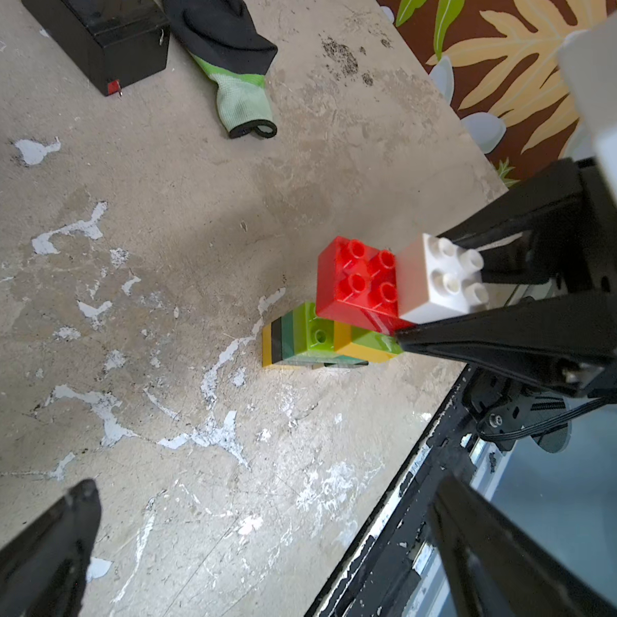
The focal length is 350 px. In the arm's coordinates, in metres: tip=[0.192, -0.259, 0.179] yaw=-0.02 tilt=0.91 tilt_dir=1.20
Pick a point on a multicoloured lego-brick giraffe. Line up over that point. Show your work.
Multicoloured lego-brick giraffe: at (356, 283)
Spot straight below the gripper: (176, 466)
Offset right in the picture ≈ 0.047 m
Offset up in the picture ≈ 0.075 m
Picture right, in the arm's axes = (cos(yaw), sin(yaw)) = (cos(-0.02), sin(-0.02)) = (1.000, -0.020)
Picture up, in the arm's axes = (-sin(yaw), cos(yaw)) = (0.020, 1.000)
Move = offset right × picture right + offset up × picture up = 0.047 × (1.000, -0.020) + 0.075 × (0.020, 1.000) = (0.049, 0.074) m
Target = tip + move = (0.192, -0.259) + (0.049, 0.074) = (0.241, -0.185) m
Length of the move = √(0.049² + 0.074²) = 0.089 m
Already lined up (within 0.02 m)? 0.089 ≥ 0.02, so no
